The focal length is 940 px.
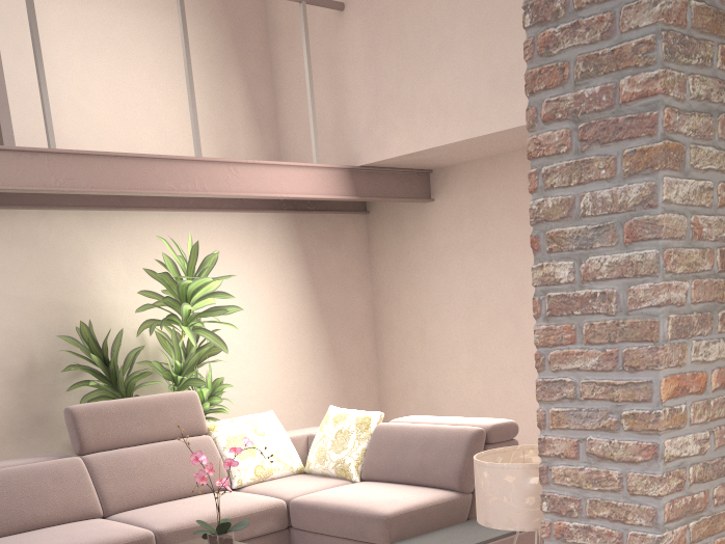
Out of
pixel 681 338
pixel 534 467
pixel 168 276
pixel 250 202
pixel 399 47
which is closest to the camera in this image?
pixel 681 338

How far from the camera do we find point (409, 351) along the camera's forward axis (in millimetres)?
7312

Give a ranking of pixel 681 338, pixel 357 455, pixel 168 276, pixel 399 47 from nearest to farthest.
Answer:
pixel 681 338 → pixel 357 455 → pixel 168 276 → pixel 399 47

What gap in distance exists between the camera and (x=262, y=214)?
700 centimetres

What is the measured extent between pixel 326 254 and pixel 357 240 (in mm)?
333

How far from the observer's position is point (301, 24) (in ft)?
21.3

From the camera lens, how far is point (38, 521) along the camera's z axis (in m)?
4.54

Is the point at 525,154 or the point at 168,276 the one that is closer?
the point at 168,276

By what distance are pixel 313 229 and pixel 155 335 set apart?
5.05 ft

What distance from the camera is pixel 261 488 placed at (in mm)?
5208

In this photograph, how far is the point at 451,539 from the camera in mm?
4298

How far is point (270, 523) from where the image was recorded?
480 centimetres

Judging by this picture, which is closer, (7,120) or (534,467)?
(534,467)

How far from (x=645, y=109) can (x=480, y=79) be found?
354 centimetres

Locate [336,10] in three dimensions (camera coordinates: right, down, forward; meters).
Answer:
(-0.16, -1.59, 6.76)

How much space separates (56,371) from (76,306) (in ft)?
1.36

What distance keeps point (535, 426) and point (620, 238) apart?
164 inches

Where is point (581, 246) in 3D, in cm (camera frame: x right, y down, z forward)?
(56, -6, 250)

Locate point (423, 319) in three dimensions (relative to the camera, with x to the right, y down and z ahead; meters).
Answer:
(0.45, 0.34, 7.19)

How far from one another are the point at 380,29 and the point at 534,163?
158 inches

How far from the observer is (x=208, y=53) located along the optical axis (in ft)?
22.8

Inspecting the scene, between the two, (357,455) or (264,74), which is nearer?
(357,455)

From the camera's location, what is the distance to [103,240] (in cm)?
619
